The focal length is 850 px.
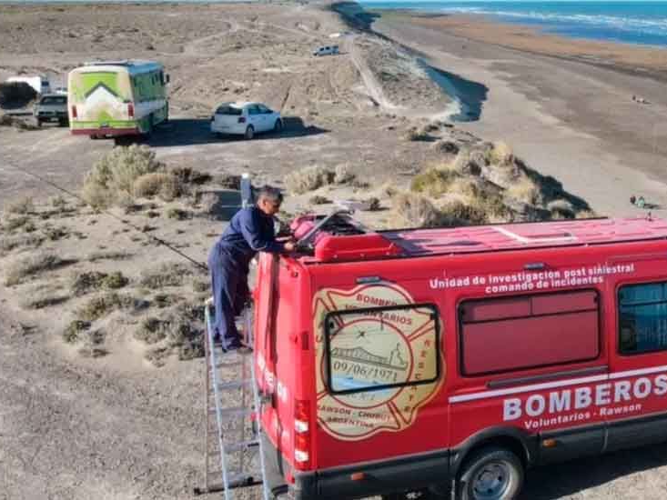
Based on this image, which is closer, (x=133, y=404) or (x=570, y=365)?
(x=570, y=365)

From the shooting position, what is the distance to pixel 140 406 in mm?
10447

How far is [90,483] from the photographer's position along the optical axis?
874cm

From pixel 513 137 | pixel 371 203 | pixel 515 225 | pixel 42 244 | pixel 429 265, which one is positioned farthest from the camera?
pixel 513 137

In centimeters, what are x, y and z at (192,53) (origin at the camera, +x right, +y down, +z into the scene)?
(-1191, -1667, 7220)

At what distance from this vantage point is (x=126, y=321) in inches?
510

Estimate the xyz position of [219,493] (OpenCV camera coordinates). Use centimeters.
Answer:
(-113, 243, 849)

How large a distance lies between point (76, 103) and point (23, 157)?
317 centimetres

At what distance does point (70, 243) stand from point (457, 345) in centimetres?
1187

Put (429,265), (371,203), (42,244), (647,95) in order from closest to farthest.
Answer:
(429,265) → (42,244) → (371,203) → (647,95)

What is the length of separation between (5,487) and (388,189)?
15.1 metres

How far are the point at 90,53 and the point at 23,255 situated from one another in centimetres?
5872

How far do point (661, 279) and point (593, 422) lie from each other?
1565mm

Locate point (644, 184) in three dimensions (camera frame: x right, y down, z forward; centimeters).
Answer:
(1157, -246, 3090)

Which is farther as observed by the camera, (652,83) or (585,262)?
(652,83)

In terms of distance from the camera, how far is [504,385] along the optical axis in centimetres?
770

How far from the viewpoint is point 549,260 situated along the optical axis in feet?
25.6

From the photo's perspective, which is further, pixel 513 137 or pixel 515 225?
pixel 513 137

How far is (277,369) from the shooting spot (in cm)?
756

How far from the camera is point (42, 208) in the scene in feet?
69.9

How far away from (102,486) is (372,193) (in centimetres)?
1507

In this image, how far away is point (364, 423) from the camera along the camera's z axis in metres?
7.30

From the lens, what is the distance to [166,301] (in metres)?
13.7
